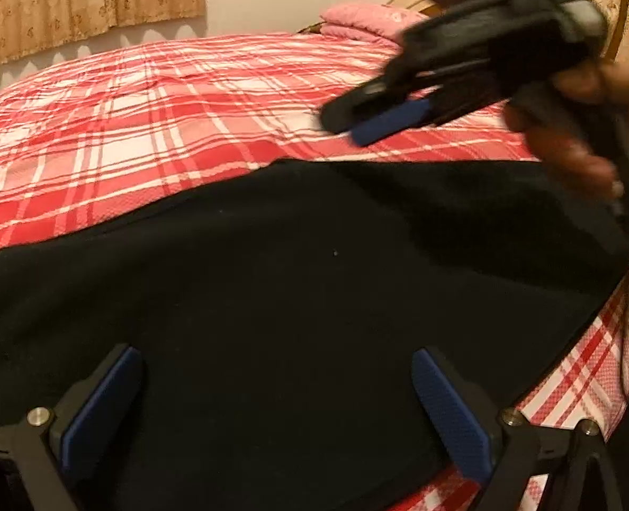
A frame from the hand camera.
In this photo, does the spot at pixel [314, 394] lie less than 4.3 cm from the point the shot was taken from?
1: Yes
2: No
2

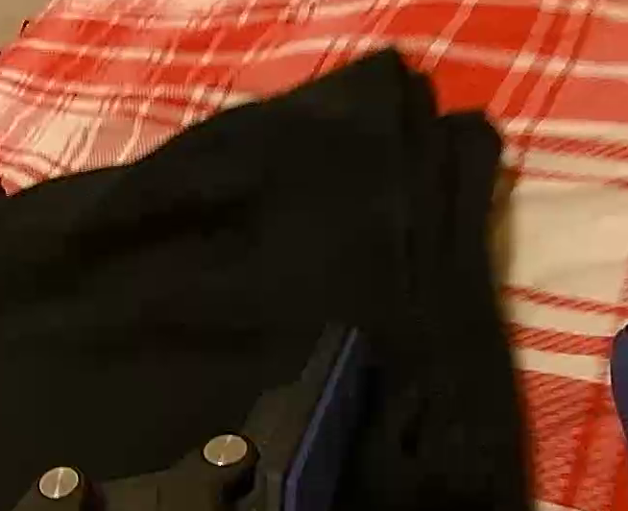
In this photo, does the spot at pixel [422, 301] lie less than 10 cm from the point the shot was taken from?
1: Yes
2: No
2

